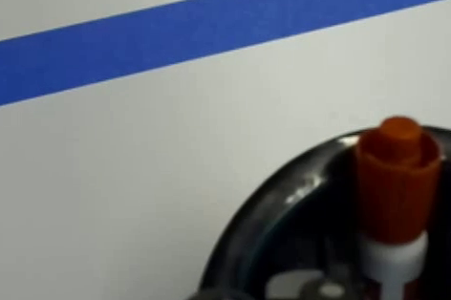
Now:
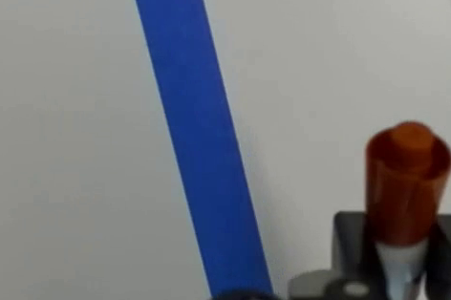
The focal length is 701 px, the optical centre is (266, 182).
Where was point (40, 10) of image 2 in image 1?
out of view
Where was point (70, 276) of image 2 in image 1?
out of view
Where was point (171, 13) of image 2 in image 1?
out of view
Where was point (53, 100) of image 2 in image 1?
out of view
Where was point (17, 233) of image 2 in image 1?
out of view
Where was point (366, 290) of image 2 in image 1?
on the gripper
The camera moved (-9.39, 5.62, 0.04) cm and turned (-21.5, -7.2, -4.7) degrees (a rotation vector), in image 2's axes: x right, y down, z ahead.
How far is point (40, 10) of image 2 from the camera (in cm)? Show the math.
Same point in image 1: out of view, so can't triangulate
Estimated depth ~ 24.7 cm
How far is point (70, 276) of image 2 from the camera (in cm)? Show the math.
Same point in image 1: out of view, so can't triangulate
Estimated depth ~ 26.5 cm
